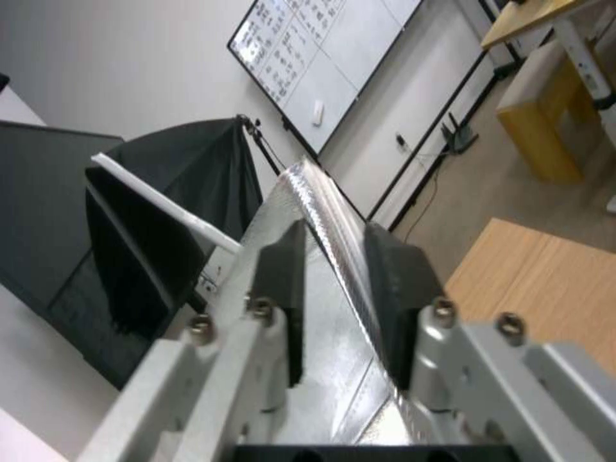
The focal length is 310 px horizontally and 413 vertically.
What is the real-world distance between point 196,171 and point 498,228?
3.049 ft

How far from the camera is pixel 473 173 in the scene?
227.2 centimetres

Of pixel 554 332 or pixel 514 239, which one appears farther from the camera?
pixel 514 239

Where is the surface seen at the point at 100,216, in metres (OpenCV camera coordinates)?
(-0.568, -0.032, 0.841)

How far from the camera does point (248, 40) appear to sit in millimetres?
2162

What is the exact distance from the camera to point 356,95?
2315mm

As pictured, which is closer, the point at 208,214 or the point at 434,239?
the point at 208,214

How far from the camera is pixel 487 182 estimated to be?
6.827 feet

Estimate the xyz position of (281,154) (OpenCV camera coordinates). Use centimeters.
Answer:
(-23.4, -47.6, 257.9)

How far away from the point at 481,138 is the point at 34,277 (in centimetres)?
271.6

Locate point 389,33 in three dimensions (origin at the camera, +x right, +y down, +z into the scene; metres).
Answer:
(0.585, -1.091, 2.272)

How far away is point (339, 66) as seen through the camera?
226.4 centimetres

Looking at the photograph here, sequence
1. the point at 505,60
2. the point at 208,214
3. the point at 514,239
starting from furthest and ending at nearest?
the point at 505,60 > the point at 208,214 > the point at 514,239

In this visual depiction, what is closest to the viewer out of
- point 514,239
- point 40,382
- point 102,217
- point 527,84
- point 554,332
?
point 554,332

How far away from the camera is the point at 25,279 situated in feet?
1.851

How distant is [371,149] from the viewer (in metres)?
2.750

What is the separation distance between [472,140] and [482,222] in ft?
2.861

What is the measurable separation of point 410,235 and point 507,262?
6.634 feet

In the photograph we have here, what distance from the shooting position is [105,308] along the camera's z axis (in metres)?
0.680

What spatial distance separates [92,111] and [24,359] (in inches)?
86.68

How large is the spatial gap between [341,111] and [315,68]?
0.293m

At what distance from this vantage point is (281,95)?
7.379 feet

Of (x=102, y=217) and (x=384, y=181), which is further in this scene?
(x=384, y=181)
